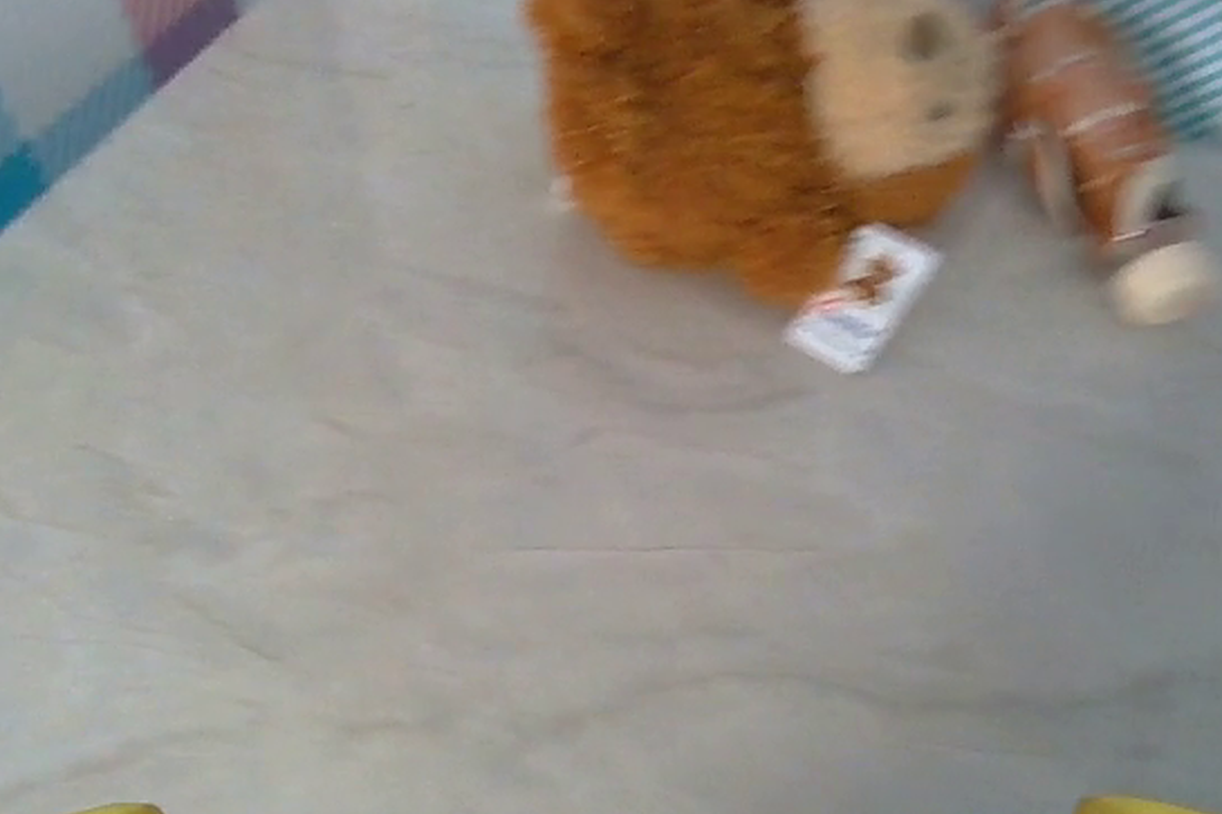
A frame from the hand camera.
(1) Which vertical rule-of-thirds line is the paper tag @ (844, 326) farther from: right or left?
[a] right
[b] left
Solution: b
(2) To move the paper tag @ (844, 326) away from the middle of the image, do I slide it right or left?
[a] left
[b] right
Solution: b
